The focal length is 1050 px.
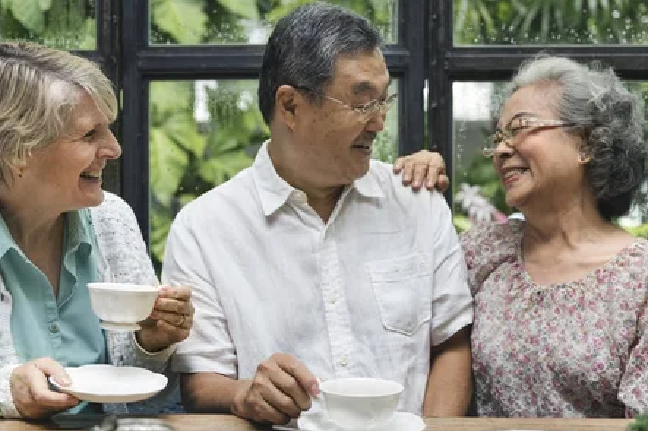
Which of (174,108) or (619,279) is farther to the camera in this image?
(174,108)

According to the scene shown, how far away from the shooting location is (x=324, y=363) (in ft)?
7.64

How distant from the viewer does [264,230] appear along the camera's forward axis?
93.2 inches

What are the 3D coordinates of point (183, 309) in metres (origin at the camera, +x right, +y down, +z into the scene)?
(-0.27, 0.18, 2.01)

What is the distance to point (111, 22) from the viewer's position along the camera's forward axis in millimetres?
2823

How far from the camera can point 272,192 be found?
2.38 meters

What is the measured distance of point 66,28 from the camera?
2.89 meters

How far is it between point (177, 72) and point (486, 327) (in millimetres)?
1121

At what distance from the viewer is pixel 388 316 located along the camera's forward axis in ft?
7.68

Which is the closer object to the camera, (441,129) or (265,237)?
(265,237)

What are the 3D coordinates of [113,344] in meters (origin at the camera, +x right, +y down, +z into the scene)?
(-0.45, 0.28, 2.23)

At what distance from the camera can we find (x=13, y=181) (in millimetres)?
2152

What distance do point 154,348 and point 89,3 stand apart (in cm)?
119

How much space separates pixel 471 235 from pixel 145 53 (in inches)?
40.3

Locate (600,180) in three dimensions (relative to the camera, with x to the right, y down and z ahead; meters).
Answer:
(0.62, -0.08, 2.38)

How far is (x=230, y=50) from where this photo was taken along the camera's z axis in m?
2.87

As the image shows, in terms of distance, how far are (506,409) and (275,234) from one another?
0.64 metres

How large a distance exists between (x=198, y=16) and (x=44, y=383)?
1392 mm

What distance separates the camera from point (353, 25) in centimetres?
231

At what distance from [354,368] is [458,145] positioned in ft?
2.82

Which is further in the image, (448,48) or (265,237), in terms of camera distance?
(448,48)
